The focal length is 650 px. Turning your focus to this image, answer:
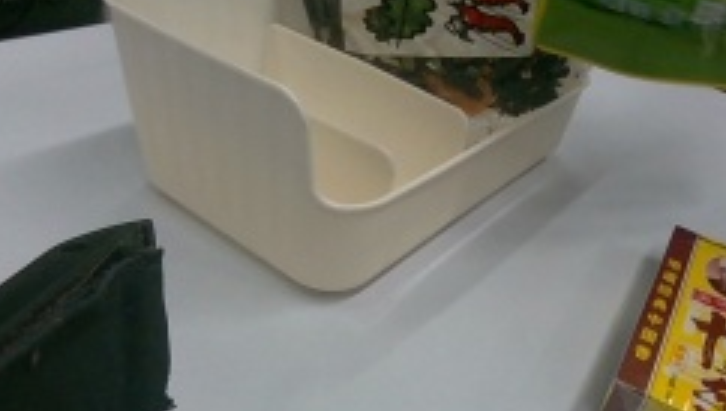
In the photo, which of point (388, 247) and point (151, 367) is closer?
point (151, 367)

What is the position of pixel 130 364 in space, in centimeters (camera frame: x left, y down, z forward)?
(2.8, 2.0, 8.2)

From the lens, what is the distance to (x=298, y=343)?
0.811 feet

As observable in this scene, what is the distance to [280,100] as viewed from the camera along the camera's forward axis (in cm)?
21.6

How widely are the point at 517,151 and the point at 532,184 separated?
0.119ft

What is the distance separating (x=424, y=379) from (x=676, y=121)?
332 mm

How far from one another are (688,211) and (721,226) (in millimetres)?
19

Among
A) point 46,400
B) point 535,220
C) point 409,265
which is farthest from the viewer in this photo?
point 535,220

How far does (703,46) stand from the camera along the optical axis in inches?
10.14

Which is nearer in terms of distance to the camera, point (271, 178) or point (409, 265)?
point (271, 178)

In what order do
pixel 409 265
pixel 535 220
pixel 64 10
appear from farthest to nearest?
pixel 64 10
pixel 535 220
pixel 409 265

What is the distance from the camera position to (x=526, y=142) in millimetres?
336

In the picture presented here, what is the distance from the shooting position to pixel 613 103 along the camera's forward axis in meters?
0.478

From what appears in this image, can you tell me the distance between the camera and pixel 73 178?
1.047 ft

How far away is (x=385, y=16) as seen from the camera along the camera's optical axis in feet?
1.082

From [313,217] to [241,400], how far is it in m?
0.068

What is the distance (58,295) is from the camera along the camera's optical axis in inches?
2.78

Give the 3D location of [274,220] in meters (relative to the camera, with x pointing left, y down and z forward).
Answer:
(0.034, 0.006, 0.256)

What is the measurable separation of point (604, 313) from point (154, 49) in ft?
0.704

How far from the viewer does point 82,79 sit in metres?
0.402

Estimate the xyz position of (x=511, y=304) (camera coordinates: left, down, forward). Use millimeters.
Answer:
(-65, 43, 279)

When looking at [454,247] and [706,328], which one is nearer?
[706,328]

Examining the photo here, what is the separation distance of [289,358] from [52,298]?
17.7cm
